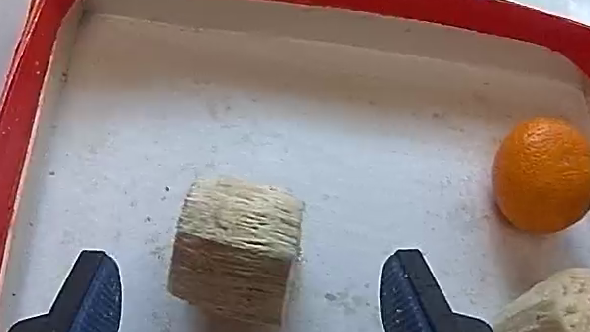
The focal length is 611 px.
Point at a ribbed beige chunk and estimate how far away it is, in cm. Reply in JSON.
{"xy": [238, 265], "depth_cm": 12.8}
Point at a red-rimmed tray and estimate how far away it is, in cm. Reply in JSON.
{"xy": [3, 141], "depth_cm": 14.2}
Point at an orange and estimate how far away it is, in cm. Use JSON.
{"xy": [545, 173], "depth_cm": 16.0}
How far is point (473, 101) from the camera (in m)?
0.203
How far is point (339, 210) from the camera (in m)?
0.174
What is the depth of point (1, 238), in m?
0.138
